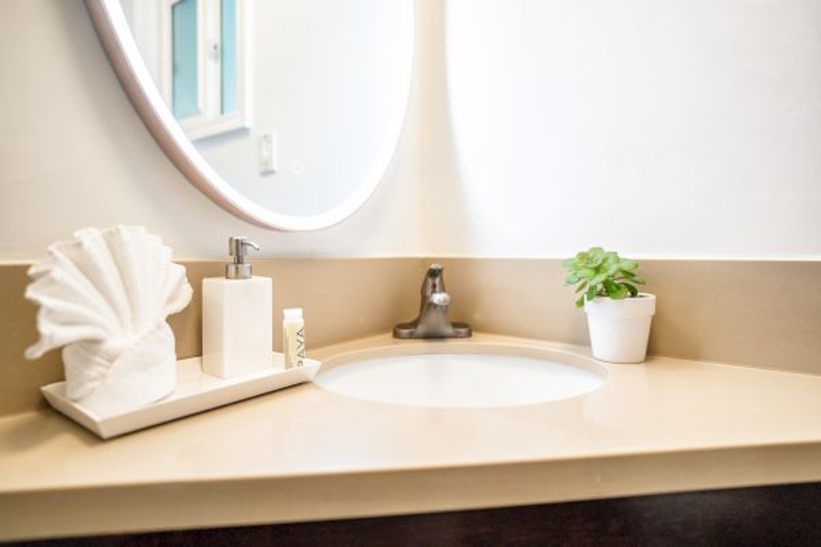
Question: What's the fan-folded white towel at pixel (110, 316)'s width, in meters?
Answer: Approximately 0.166 meters

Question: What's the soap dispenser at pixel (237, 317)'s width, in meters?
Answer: Approximately 0.095 meters

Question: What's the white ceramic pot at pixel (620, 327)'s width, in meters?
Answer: Approximately 0.127 meters

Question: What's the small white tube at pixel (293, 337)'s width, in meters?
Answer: Approximately 0.031 meters

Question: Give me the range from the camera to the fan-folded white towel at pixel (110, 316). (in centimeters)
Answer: Approximately 59.2 centimeters

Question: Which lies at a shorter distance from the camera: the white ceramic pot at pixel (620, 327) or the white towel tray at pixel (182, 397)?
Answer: The white towel tray

